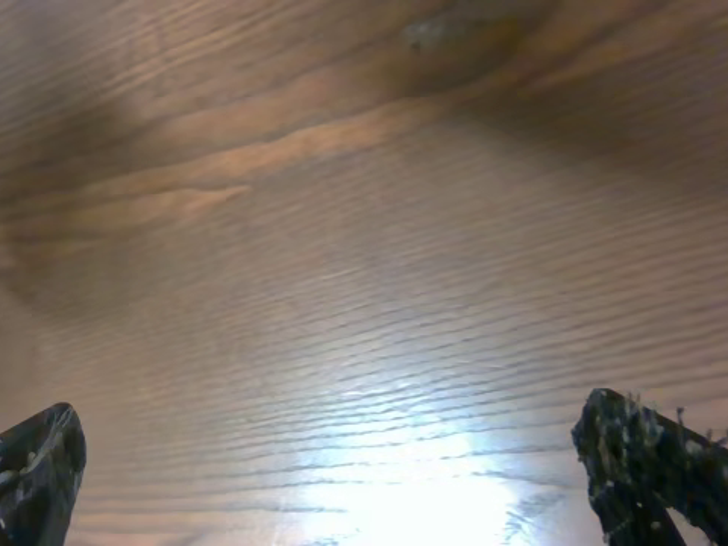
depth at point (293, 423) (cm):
26.0
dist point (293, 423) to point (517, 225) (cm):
15.1
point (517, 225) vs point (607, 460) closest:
point (607, 460)
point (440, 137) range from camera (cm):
23.9
